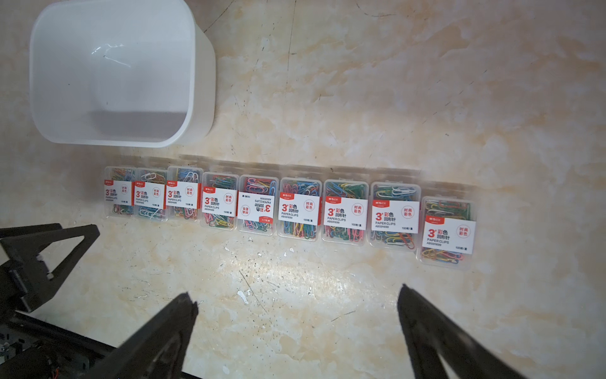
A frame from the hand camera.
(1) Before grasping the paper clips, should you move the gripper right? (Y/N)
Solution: N
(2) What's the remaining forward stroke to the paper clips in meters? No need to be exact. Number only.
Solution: 0.15
